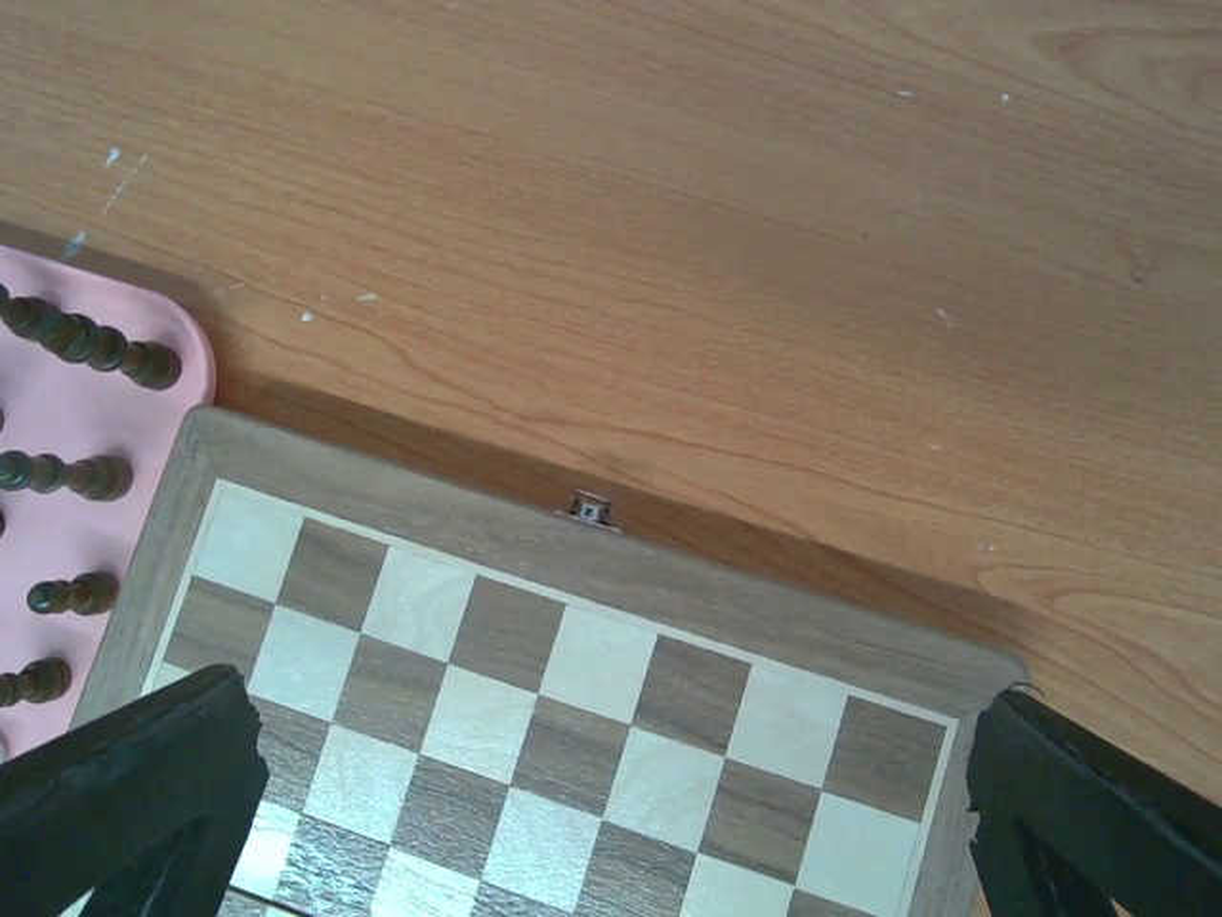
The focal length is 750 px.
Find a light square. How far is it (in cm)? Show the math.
Pixel: (600, 654)
Edges: (552, 649), (645, 679)
Span in the image = √((645 − 552)² + (679 − 649)²) = 98 px
Real span ≈ 3.1 cm
Depth = focal length × real span / span in the image = 750 × 3.1 / 98 = 23.7 cm
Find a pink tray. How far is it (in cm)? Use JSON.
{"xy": [73, 411], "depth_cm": 28.0}
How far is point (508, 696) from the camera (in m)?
0.237
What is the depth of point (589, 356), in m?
0.272
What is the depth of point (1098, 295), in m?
0.263
